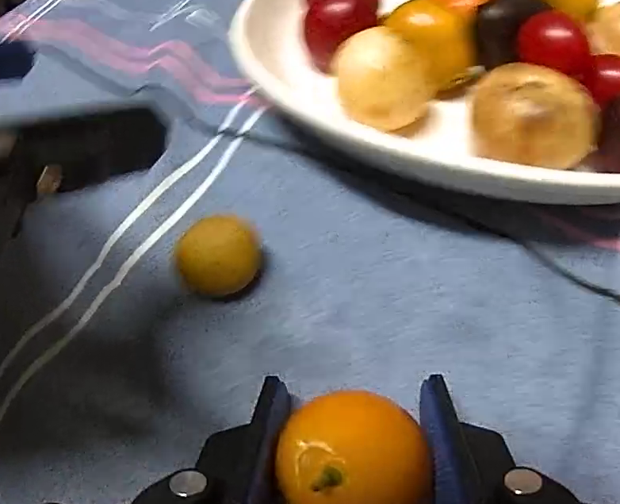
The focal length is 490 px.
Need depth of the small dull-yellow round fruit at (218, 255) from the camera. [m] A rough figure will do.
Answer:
0.14 m
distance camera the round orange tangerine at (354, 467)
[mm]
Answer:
83 mm
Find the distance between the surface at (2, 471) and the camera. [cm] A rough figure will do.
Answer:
12 cm
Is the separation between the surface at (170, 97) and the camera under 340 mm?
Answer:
yes
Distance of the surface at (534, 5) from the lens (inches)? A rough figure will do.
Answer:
7 in
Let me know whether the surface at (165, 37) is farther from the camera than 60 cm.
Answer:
no
